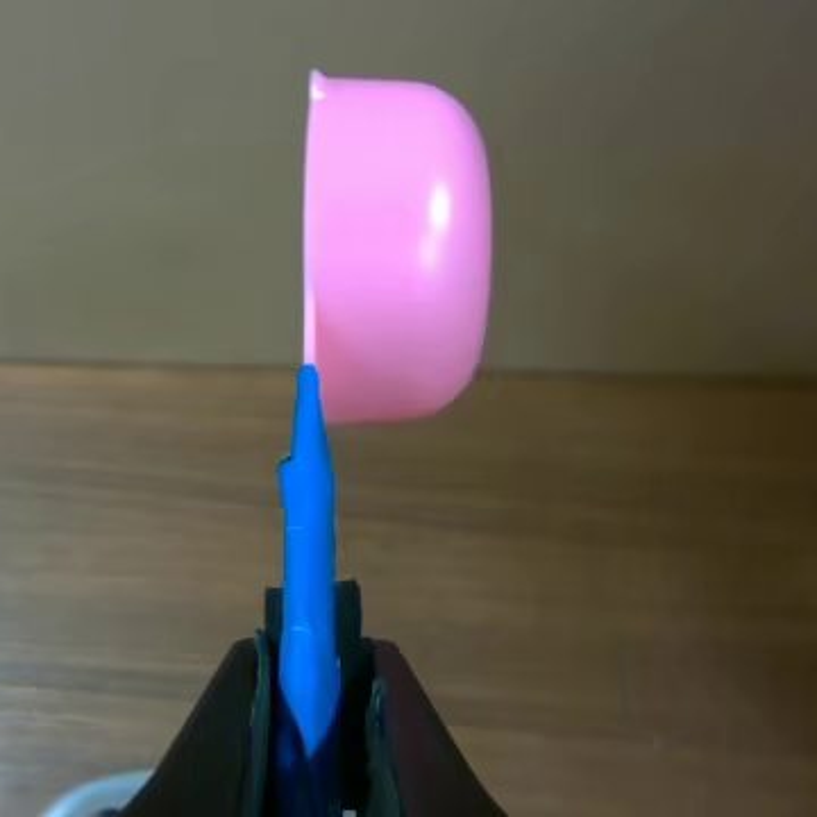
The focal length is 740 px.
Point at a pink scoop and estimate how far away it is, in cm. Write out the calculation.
Position in the image: (400, 212)
Edge pixels: (397, 82), (397, 418)
Span in the image = 418 - 82 = 336 px
Physical span ≈ 6.5 cm
Depth = focal length × physical span / span in the image = 740 × 6.5 / 336 = 14.3 cm
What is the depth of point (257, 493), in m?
0.48
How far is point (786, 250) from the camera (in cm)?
45.6
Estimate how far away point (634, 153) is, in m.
0.40
